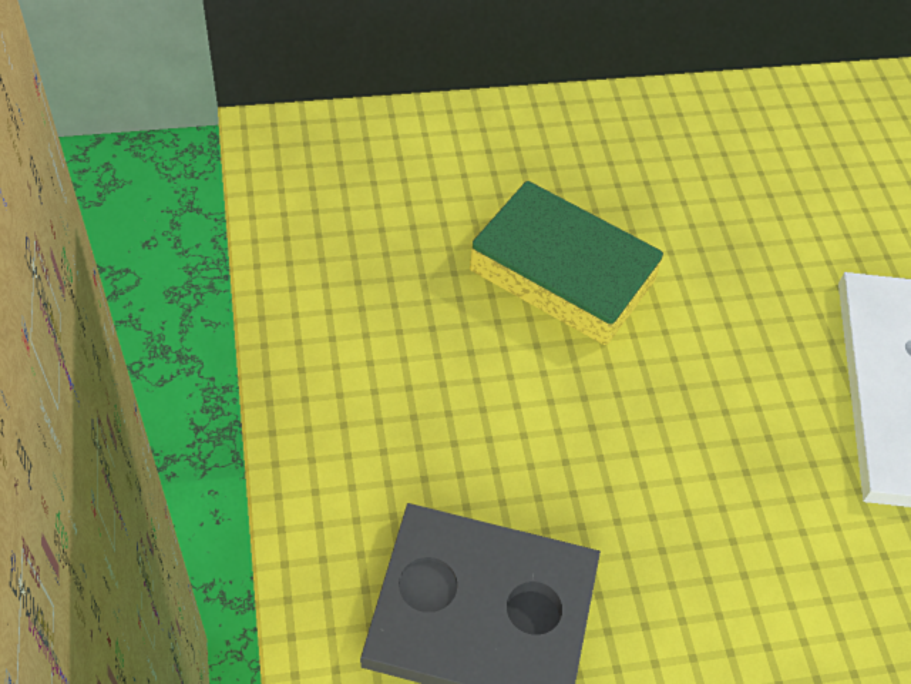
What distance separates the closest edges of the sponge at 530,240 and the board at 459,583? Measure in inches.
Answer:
5.2
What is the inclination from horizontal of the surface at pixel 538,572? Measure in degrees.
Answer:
0
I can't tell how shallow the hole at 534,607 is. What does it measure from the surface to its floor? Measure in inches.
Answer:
0.5
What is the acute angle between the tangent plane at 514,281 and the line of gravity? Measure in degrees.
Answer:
1
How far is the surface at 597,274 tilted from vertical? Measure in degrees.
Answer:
90
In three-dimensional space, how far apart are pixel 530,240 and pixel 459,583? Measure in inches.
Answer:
8.3
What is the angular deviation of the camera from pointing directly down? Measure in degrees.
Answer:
35
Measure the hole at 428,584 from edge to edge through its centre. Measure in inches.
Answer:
1.1
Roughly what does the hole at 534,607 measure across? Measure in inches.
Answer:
1.1
